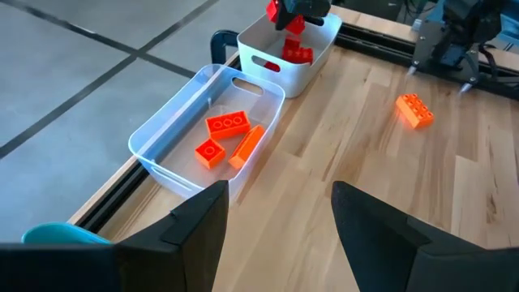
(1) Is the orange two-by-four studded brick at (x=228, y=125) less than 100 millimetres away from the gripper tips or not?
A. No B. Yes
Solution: A
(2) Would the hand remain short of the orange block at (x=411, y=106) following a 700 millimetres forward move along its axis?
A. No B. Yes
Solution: A
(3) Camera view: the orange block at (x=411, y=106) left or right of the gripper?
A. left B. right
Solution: B
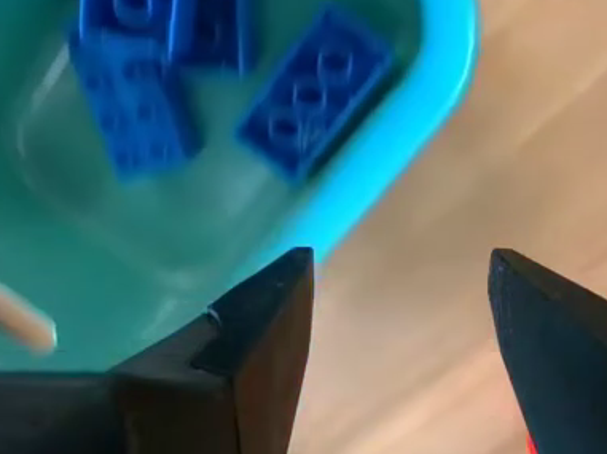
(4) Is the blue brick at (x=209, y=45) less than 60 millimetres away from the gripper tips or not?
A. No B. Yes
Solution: A
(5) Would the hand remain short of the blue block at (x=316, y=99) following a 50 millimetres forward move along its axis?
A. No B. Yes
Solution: B
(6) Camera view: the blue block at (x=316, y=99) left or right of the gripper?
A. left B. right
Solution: A
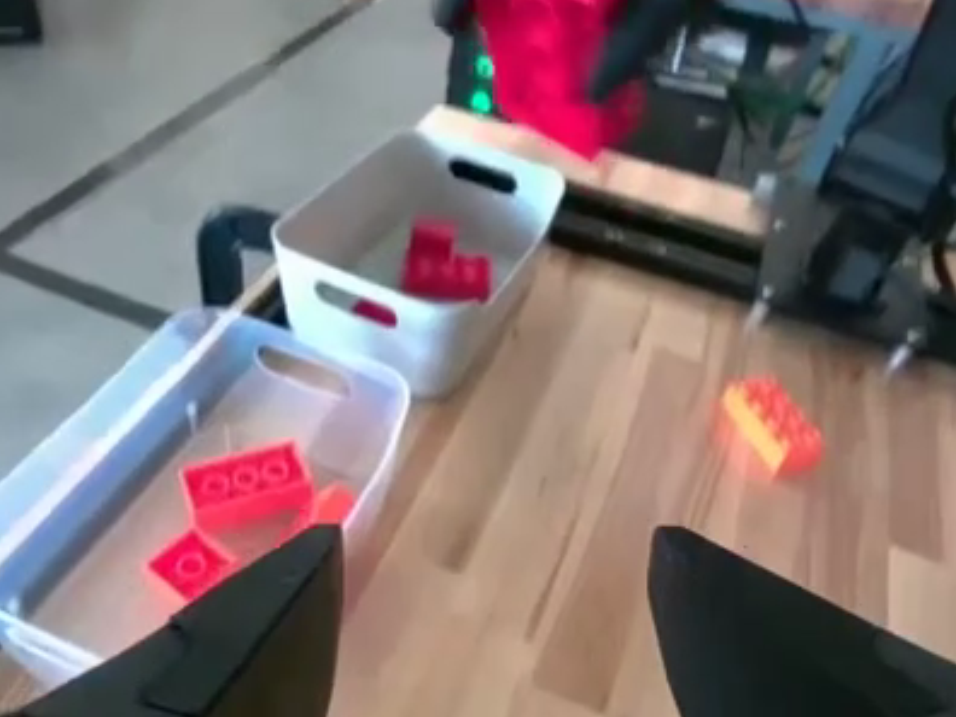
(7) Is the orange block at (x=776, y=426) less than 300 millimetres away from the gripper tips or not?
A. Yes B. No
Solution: B
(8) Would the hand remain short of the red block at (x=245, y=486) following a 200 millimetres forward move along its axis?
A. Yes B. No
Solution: A
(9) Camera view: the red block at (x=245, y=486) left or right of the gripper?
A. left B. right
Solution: A
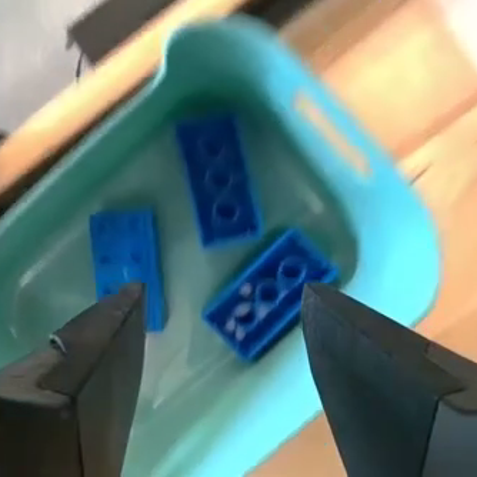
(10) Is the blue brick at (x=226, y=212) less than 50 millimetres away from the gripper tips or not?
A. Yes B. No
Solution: B
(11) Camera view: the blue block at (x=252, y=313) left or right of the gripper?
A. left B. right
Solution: B
